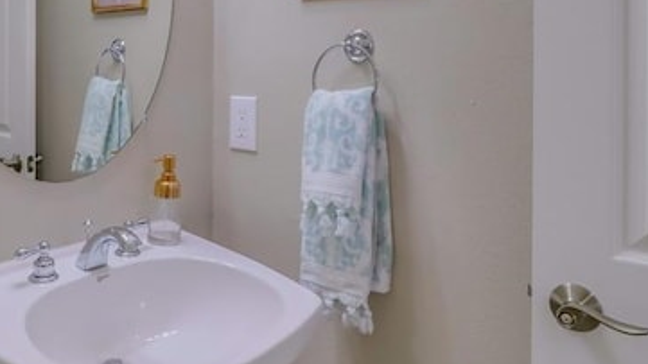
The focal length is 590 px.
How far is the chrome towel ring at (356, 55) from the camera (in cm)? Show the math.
Opposite edges: (310, 72), (378, 72)
Physical size ≈ 13.9 cm
Size in pixels = 378 − 310 = 68 px
Distance = focal length × physical size ÷ size in pixels = 590 × 13.9 ÷ 68 = 120.6 cm
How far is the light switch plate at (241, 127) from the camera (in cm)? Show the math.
Opposite edges: (243, 95), (242, 152)
Physical size ≈ 13.9 cm
Size in pixels = √((243 − 242)² + (152 − 95)²) = 57 px
Distance = focal length × physical size ÷ size in pixels = 590 × 13.9 ÷ 57 = 143.9 cm
